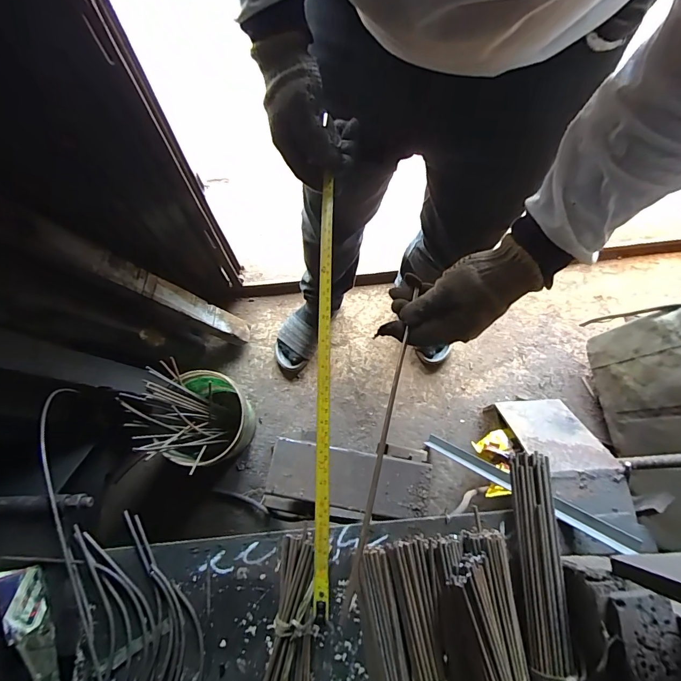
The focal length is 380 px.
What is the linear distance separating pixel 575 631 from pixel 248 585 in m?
0.42

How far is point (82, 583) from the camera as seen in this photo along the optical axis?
51.9cm

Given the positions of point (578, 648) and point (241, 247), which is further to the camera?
point (241, 247)

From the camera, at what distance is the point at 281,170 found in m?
1.36

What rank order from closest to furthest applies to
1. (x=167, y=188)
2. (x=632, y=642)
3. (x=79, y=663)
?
1. (x=632, y=642)
2. (x=79, y=663)
3. (x=167, y=188)

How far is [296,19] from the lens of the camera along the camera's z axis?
381 mm

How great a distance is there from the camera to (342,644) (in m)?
0.51

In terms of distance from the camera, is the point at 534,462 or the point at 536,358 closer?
the point at 534,462

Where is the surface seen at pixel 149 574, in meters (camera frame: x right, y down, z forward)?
(-0.265, 0.323, 0.524)

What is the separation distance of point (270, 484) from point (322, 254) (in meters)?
0.44

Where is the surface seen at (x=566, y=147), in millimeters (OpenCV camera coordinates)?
(187, -161, 325)

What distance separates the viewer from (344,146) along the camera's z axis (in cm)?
44.3

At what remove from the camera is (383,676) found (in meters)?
0.47

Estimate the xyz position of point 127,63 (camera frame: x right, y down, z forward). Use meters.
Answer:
(-0.257, -0.334, 0.454)

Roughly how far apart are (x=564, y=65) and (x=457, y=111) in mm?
132

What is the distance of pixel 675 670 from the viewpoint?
1.435 ft

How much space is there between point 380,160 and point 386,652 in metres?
0.66

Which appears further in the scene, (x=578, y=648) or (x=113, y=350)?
(x=113, y=350)

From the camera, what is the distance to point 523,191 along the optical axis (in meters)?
0.56

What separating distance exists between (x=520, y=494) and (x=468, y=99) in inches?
21.75

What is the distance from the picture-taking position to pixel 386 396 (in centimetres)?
99.0

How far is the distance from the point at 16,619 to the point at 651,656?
0.74 m

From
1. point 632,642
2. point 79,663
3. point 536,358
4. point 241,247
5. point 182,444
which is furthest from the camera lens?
point 241,247
